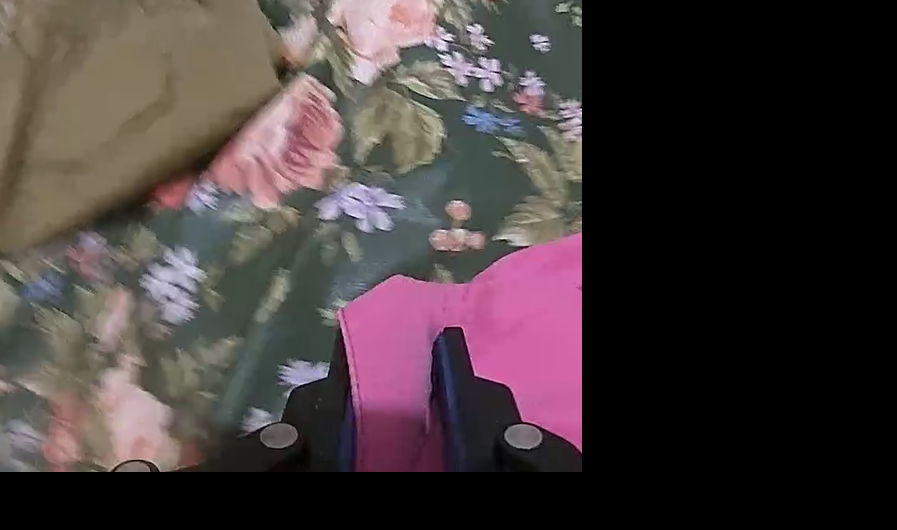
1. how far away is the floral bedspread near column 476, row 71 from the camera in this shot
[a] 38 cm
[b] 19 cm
[b] 19 cm
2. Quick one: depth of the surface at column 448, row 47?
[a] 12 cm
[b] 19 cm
[b] 19 cm
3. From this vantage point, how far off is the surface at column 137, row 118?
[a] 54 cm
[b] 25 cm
[b] 25 cm
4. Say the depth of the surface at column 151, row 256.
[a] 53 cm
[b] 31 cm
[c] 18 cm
[c] 18 cm
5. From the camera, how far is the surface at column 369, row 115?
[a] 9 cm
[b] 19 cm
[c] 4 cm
[b] 19 cm
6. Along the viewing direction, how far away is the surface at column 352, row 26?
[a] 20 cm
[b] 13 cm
[a] 20 cm
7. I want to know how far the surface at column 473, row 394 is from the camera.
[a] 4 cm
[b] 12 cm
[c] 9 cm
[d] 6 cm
[c] 9 cm
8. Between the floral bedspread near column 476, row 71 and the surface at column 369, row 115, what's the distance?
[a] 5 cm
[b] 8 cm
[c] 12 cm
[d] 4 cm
[a] 5 cm
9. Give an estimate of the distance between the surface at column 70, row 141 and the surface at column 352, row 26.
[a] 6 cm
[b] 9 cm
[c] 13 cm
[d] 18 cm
[d] 18 cm
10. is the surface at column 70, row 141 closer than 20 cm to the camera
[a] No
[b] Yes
[a] No
